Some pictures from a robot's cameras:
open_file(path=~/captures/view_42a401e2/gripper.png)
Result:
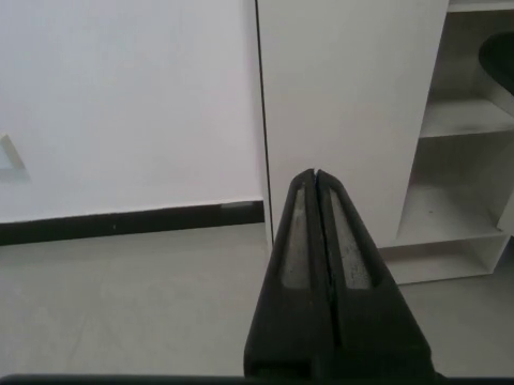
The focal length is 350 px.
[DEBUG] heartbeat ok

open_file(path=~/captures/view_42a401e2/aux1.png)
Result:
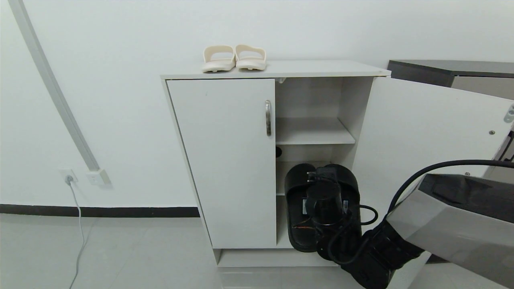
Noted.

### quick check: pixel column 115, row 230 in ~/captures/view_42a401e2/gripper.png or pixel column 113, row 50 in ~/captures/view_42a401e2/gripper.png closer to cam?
pixel column 113, row 50 in ~/captures/view_42a401e2/gripper.png

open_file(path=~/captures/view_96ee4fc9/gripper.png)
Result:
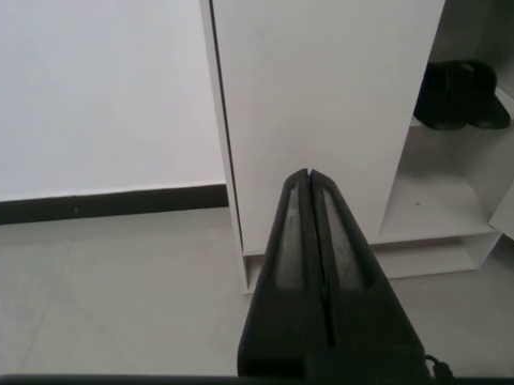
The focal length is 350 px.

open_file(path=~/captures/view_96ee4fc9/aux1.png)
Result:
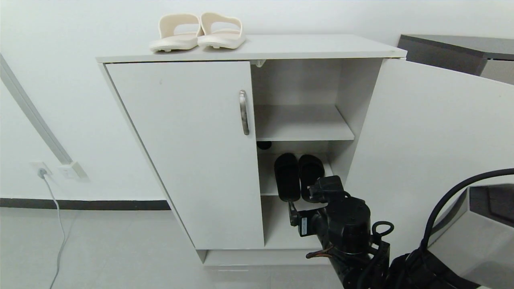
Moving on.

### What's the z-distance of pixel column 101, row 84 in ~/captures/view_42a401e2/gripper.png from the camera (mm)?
682 millimetres

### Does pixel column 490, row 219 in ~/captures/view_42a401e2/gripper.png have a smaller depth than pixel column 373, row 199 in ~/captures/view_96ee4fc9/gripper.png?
no

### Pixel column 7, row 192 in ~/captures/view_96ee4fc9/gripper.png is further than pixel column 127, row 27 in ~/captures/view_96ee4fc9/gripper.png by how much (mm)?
179 millimetres

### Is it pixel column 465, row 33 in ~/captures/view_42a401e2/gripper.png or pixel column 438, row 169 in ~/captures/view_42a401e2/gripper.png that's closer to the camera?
pixel column 465, row 33 in ~/captures/view_42a401e2/gripper.png

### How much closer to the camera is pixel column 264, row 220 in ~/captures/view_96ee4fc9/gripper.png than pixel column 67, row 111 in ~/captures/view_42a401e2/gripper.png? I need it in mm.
199 millimetres

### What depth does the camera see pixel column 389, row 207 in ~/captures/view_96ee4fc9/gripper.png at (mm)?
622 millimetres

